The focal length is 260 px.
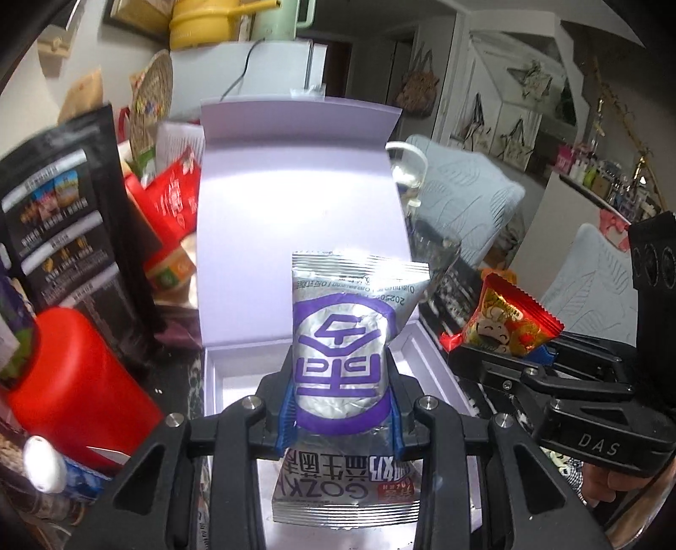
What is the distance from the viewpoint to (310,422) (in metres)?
0.08

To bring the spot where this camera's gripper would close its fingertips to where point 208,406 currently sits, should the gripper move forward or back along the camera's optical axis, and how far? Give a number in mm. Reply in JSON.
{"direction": "forward", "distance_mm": 48}

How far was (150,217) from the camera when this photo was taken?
179 millimetres

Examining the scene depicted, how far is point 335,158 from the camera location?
27.5 cm

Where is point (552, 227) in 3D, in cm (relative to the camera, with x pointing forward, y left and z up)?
(118.5, -136.6, 36.8)

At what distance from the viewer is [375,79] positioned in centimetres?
242.1

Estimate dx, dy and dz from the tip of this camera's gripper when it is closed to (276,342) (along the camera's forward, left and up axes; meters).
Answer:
(0.101, 0.055, -0.018)

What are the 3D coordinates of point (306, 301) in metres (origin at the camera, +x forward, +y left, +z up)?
(0.103, 0.012, -0.006)

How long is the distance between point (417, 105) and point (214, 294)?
2.20 metres

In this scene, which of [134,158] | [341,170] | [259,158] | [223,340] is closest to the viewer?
[223,340]

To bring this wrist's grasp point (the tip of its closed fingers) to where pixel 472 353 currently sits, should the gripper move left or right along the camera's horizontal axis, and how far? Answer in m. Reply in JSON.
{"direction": "right", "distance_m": 0.072}

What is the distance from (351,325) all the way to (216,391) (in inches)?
7.34

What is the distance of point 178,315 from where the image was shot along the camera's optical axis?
0.789ft

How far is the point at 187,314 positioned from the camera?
0.24 metres

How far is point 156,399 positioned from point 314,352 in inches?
9.60

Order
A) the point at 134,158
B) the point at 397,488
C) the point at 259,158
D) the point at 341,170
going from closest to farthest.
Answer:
the point at 397,488
the point at 259,158
the point at 341,170
the point at 134,158

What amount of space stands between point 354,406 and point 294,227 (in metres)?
0.20

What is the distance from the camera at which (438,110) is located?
1460 millimetres

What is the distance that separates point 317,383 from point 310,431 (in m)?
0.02

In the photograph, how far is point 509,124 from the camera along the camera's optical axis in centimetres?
159.5

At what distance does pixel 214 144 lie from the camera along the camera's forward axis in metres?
0.24

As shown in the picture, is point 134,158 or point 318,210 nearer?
point 318,210

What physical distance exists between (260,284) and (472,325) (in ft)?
0.60

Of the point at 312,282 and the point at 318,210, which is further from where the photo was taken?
the point at 318,210

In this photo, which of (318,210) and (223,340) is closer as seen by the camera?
(223,340)

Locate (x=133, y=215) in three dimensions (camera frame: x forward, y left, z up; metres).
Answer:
(0.166, 0.175, 0.060)

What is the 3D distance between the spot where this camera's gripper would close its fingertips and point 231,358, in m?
0.14
